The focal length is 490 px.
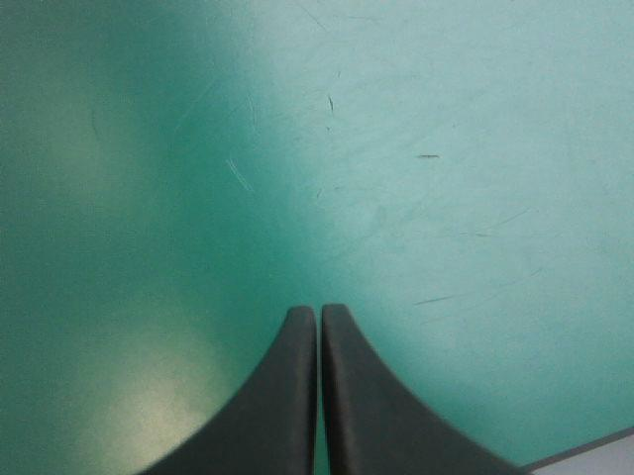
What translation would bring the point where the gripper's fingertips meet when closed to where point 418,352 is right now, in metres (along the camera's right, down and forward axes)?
(0.041, 0.025, 0.078)

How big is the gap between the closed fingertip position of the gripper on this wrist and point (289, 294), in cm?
8.9

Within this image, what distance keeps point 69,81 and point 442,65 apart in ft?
0.595

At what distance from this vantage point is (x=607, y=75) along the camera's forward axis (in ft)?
0.709

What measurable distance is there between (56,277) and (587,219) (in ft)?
0.755

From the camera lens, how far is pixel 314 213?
0.216 metres

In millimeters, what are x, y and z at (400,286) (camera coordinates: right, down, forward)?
(36, 31, 204)

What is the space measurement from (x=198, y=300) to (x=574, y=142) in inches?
6.86

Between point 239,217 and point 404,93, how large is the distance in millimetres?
94

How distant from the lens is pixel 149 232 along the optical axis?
8.75 inches

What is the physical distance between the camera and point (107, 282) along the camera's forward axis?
21.9 centimetres

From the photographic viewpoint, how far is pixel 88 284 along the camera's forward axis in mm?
220

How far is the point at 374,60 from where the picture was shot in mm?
230

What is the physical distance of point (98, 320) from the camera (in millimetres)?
215

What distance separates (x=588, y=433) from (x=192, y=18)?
0.251 metres

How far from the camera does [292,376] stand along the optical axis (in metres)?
0.084

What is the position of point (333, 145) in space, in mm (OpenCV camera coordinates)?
(9, -31, 223)

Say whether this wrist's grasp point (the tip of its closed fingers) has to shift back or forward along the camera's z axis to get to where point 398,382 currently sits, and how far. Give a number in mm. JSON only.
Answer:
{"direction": "back", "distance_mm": 38}

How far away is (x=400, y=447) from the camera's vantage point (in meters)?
0.063

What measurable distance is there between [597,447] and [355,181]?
0.137 m

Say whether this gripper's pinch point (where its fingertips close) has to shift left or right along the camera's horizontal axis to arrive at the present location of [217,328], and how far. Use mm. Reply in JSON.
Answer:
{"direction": "left", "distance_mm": 42}

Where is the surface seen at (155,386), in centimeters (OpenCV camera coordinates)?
(-6.6, 7.2, 20.6)
